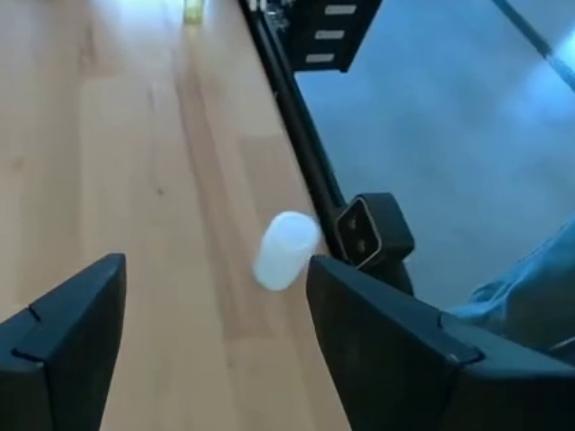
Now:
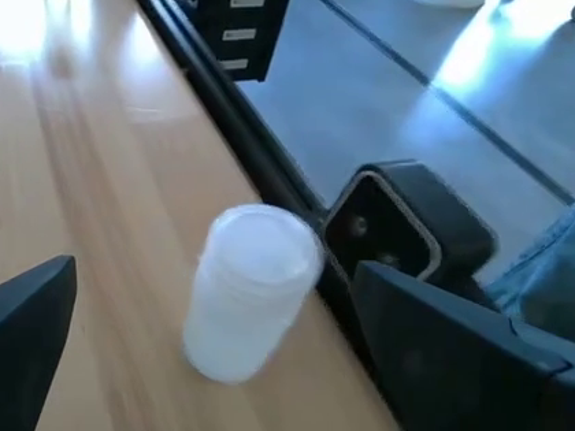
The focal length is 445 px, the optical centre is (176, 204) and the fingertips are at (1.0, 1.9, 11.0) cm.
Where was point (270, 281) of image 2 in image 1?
[294, 248]
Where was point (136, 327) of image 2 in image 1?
[230, 260]
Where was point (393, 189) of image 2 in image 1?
[368, 209]
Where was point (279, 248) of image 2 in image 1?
[301, 235]
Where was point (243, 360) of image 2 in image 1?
[280, 280]
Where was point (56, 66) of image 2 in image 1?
[193, 86]
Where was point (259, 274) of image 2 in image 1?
[289, 245]
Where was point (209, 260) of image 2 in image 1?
[268, 236]
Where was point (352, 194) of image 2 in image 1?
[351, 207]
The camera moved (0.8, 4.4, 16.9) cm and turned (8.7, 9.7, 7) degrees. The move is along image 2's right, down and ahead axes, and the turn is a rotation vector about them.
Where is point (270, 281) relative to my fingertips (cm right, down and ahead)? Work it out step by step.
In image 1: (294, 248)
Lens distortion: small
Without the rotation = (294, 248) rotated by (-8.7, -9.7, -7) degrees = (227, 305)
Parallax in x = 227 − 270 = -43 px
Pixels from centre = 227 − 176 = 51 px
Depth = (focal length × move right − pixels from centre × move ahead) / parallax = (445 × 0.8 − 51 × 16.9) / (-43) = (356 − 861.9) / (-43) = -505.9 / (-43) = 11.8 cm
Right of the camera = (x − centre x) × depth / focal length = (270 − 176) × 11.8 / 445 = 2.5 cm
Down from the camera = (y − centre y) × depth / focal length = (281 − 204) × 11.8 / 445 = 2.0 cm
Offset = (right, down, depth) − fingertips = (2.5, 2.0, 11.8) − (1.0, 1.9, 11.0) = (1.5, 0.1, 0.8) cm
Between the fingers? maybe
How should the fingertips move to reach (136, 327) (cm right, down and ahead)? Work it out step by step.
In image 1: (230, 260)
Lens distortion: small, but there's too little parallax to triangulate reliably
Depth ≈ 16.9 cm
Right of the camera = (x − centre x) × depth / focal length = (136 − 176) × 16.9 / 445 = -1.5 cm
Down from the camera = (y − centre y) × depth / focal length = (327 − 204) × 16.9 / 445 = 4.7 cm
Offset = (right, down, depth) − fingertips = (-1.5, 4.7, 16.9) − (1.0, 1.9, 11.0) = (-2.5, 2.8, 5.9) cm
Between the fingers? no
